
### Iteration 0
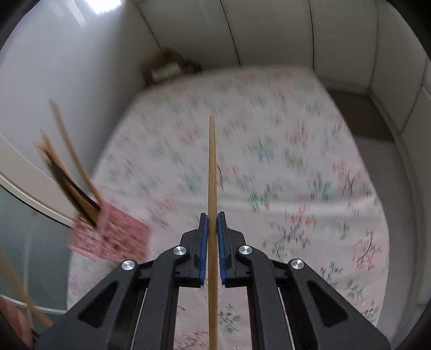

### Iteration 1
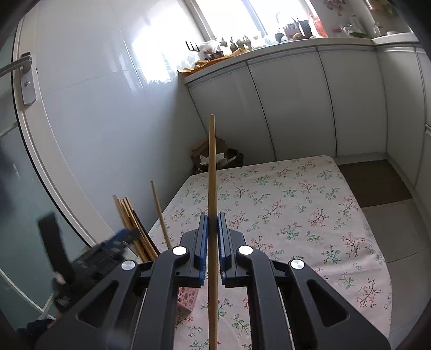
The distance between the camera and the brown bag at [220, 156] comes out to 787mm.
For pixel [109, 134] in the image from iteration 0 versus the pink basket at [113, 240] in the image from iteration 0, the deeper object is pixel [109, 134] in the image from iteration 0.
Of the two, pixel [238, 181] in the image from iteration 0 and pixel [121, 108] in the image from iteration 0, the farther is pixel [121, 108] in the image from iteration 0.
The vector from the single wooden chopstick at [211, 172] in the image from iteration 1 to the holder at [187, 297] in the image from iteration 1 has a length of 249mm.
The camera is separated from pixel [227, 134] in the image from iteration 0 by 298mm.
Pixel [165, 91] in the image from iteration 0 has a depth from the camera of 464mm.
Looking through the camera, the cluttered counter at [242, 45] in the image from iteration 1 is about 1092mm away.
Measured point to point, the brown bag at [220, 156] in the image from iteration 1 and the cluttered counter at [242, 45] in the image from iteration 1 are 1122mm apart.
